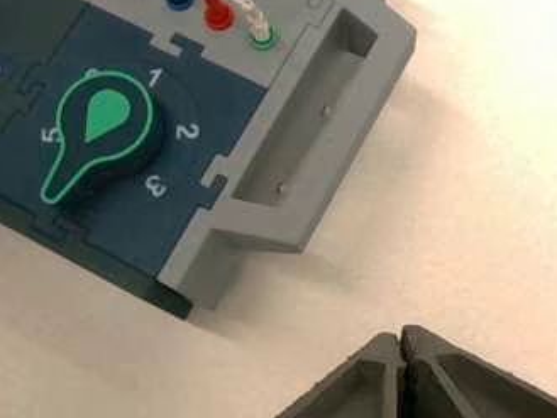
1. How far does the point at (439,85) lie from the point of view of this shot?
Around 15.6 in
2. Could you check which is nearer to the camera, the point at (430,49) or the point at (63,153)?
The point at (63,153)
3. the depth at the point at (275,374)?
Around 14.7 in
